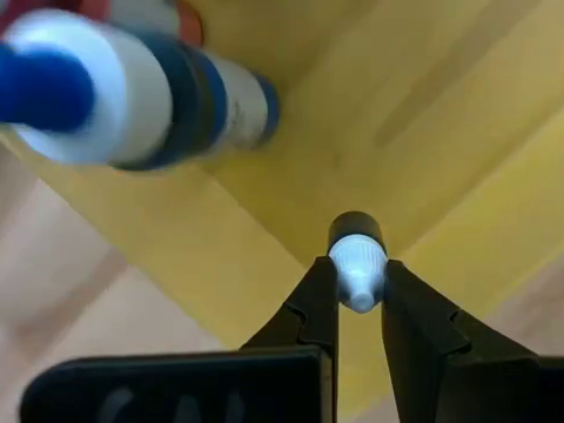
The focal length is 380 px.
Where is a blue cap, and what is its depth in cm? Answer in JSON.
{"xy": [25, 87], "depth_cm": 5.7}
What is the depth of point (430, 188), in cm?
16.3
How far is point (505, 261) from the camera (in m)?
0.167
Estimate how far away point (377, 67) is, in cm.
15.4
